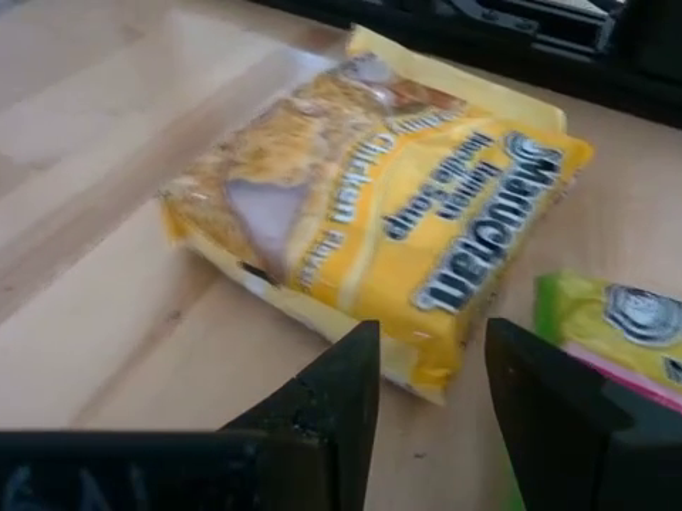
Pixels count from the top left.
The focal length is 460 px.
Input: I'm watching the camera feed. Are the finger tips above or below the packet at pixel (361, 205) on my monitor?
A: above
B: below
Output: B
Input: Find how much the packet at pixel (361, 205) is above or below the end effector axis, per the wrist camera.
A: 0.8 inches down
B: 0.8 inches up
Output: B
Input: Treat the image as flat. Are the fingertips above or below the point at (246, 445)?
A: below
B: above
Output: B
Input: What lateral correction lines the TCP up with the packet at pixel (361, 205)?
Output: 0.7 inches left
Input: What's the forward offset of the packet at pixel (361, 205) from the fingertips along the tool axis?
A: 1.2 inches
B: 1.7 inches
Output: B
